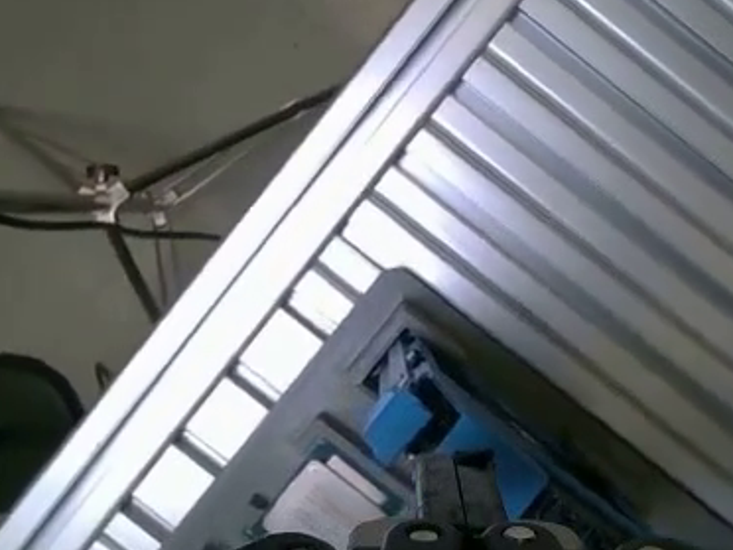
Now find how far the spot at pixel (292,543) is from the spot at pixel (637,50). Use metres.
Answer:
0.290 metres
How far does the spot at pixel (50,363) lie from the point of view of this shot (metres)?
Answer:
1.206 metres
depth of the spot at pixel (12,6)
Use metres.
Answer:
1.185 metres
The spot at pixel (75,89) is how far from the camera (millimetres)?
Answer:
1183 millimetres
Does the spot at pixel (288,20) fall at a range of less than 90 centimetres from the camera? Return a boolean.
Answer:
False
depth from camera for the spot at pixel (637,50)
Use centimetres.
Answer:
33.6 centimetres
